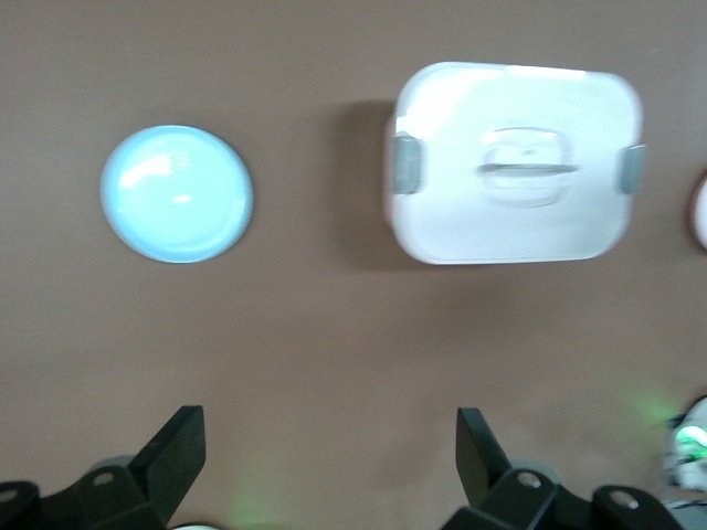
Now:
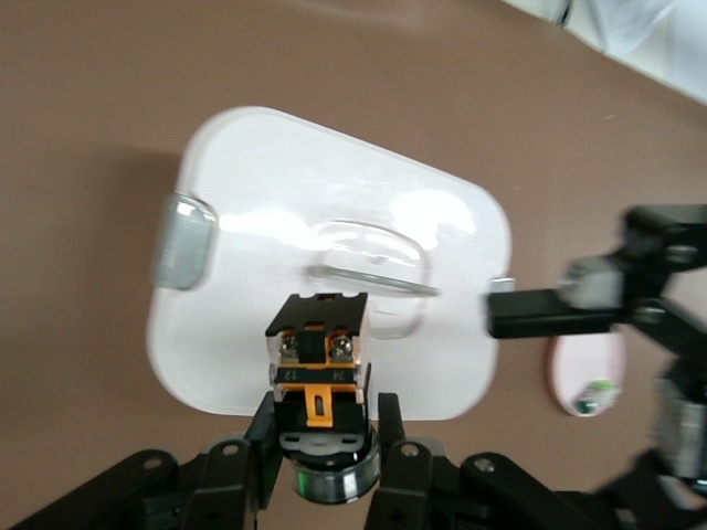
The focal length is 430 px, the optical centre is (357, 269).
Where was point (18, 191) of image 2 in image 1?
[286, 146]
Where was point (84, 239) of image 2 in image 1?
[326, 169]
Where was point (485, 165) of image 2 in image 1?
[620, 36]
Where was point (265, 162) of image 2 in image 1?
[448, 100]
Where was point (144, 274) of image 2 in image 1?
[363, 185]
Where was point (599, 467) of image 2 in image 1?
out of view
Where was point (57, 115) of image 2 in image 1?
[297, 90]
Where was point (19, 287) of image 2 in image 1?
[299, 205]
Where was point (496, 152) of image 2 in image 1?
[632, 19]
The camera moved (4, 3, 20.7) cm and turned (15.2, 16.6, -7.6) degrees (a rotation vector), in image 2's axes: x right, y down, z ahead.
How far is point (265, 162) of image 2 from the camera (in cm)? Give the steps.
In image 1: (448, 100)
Lens distortion: small
With the camera's turn undone = (448, 100) rotated by (-15.2, -16.6, 7.6) degrees = (332, 229)
Disparity in x = 332 - 265 = 67 px
Pixels from centre = 332 - 357 = -25 px
Depth = (focal length * move right - pixels from centre * move ahead) / disparity = (430 * 4 - (-25) * 20.7) / 67 = (1720 - (-517.5)) / 67 = 2237.5 / 67 = 33.4 cm
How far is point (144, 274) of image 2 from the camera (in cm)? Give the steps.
In image 1: (363, 185)
Lens distortion: small
With the camera's turn undone = (363, 185) rotated by (-15.2, -16.6, 7.6) degrees = (240, 293)
Disparity in x = 240 - 144 = 96 px
Pixels from centre = 240 - 357 = -117 px
Depth = (focal length * move right - pixels from centre * move ahead) / disparity = (430 * 4 - (-117) * 20.7) / 96 = (1720 - (-2421.9)) / 96 = 4141.9 / 96 = 43.1 cm
